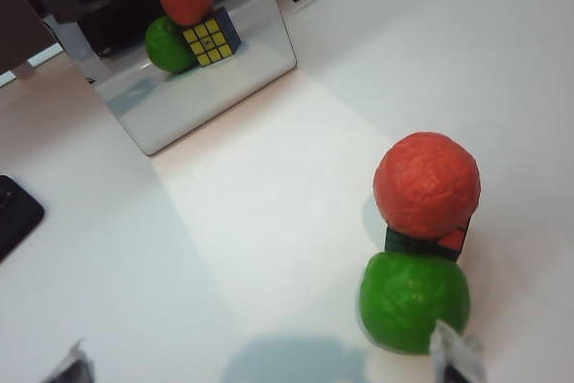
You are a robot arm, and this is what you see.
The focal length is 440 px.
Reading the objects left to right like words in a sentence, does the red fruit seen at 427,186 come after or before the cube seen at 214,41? After
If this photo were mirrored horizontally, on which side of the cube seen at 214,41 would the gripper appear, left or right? Left
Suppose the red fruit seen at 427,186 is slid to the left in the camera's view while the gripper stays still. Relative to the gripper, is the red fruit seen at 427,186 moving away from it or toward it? Toward it
